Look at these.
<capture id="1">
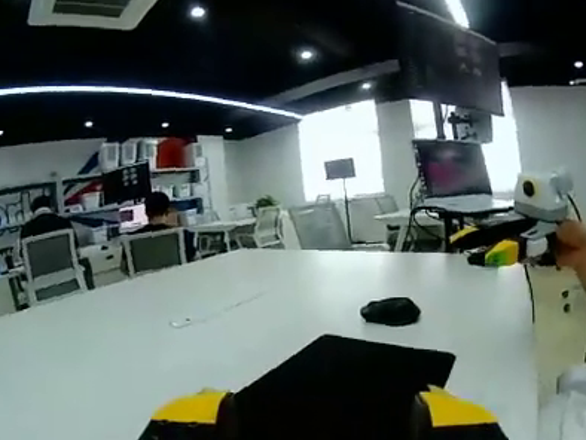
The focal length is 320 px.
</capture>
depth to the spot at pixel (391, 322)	46 cm
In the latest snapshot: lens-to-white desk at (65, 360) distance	40 cm
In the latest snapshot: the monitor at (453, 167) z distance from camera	105 cm
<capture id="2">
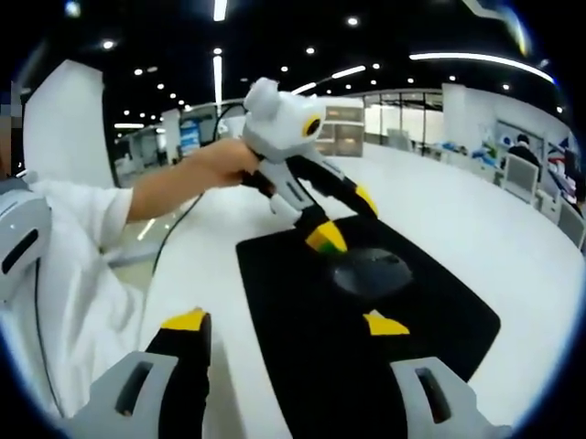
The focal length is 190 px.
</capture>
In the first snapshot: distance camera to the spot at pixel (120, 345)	47 cm
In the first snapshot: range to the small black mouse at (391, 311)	47 cm
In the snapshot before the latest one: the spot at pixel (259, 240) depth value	391 cm
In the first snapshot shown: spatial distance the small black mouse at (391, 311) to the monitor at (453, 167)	80 cm
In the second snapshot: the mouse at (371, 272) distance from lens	15 cm
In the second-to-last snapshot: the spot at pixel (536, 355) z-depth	28 cm
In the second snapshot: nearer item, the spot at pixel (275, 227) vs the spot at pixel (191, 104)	The spot at pixel (275, 227)
